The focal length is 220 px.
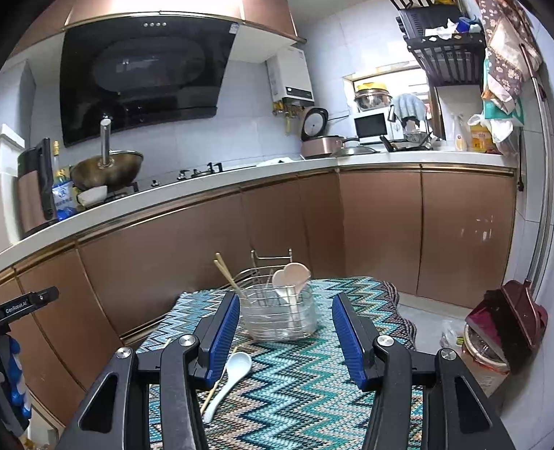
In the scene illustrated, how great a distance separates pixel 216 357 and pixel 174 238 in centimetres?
62.3

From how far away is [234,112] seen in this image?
1331 millimetres

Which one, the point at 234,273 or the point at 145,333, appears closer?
the point at 145,333

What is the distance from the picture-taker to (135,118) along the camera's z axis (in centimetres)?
88.7

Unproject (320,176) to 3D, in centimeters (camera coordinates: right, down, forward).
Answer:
(20.7, -23.3, 104.9)

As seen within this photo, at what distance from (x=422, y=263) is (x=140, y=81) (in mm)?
1560

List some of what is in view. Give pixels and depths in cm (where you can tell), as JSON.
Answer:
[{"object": "white spoon", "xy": [230, 378], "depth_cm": 31.4}, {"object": "white counter", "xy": [208, 186], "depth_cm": 68.2}, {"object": "chopstick", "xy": [213, 390]}, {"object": "dark red dustpan", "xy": [509, 316]}]

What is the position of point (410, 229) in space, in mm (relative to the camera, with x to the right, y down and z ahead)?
(622, 11, 913)

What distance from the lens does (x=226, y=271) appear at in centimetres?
36.8

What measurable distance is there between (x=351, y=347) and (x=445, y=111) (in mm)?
1573

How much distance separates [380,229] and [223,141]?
104.5 centimetres

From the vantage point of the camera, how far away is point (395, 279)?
1.040 meters

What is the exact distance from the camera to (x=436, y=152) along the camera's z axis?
0.723 m

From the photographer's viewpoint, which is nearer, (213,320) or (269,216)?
(213,320)

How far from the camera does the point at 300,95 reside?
58.75 inches

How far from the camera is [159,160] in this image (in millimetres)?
1069

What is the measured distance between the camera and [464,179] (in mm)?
658

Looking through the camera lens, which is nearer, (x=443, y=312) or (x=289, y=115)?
(x=443, y=312)
